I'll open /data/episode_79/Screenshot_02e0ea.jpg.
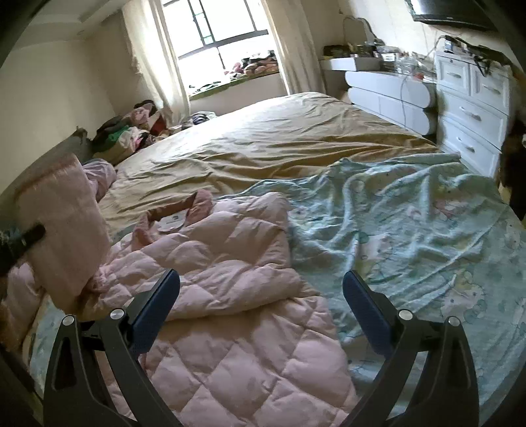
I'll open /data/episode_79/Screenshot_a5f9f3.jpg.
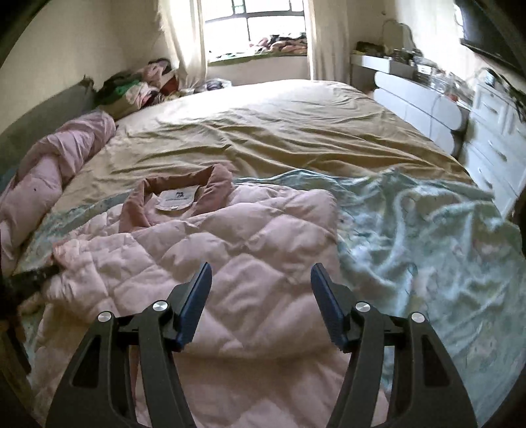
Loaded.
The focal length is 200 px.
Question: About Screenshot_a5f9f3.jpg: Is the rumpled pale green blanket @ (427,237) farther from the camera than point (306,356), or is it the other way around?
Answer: Looks like the rumpled pale green blanket @ (427,237).

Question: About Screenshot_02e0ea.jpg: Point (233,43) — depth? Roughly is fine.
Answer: Maybe 2201 mm.

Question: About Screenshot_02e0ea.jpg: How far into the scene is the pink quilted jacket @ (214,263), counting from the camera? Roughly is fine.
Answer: Around 297 mm.

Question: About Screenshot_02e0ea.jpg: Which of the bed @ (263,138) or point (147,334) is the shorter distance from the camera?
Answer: Point (147,334) is closer.

